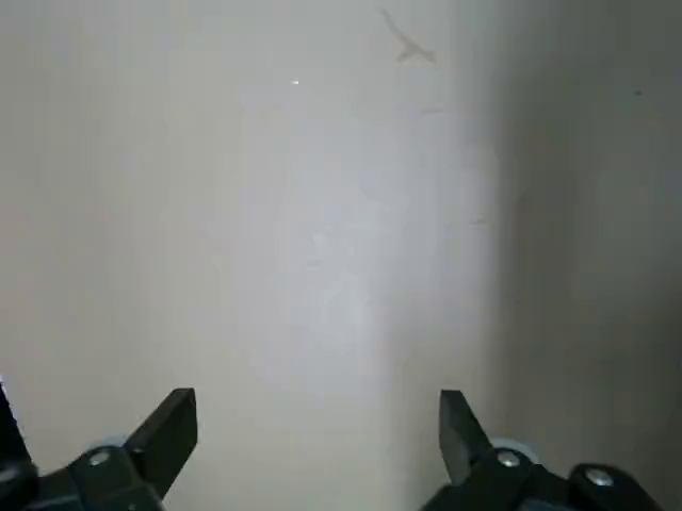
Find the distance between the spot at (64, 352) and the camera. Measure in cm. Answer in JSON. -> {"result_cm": 66.1}
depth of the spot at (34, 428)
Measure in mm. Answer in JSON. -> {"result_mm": 733}
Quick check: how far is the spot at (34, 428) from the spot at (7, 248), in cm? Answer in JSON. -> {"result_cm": 33.9}
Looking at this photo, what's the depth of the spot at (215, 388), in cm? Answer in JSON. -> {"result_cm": 60.5}
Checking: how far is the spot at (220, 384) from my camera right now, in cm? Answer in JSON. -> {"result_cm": 60.0}
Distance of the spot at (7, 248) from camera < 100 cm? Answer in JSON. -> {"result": true}
